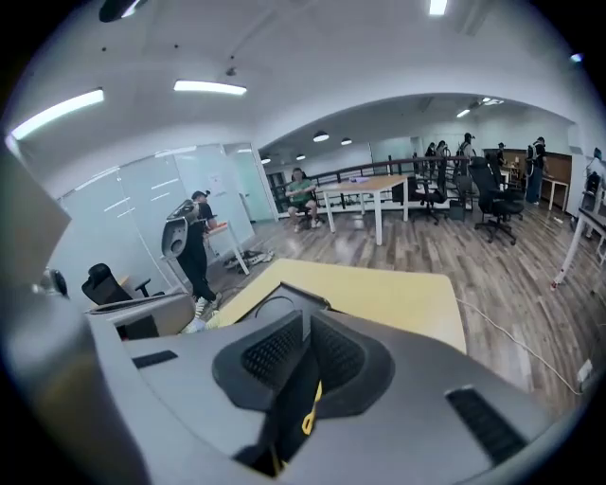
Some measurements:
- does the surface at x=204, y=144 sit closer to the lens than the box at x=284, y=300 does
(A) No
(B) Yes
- A
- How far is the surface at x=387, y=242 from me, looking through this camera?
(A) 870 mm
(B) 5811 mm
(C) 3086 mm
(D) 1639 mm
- D
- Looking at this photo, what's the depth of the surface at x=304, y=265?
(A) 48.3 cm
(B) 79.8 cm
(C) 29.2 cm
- A
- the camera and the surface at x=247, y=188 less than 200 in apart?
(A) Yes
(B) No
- A
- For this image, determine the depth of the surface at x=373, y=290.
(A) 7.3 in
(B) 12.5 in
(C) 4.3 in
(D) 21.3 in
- B
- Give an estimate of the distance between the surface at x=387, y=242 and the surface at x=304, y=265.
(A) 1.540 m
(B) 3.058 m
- A
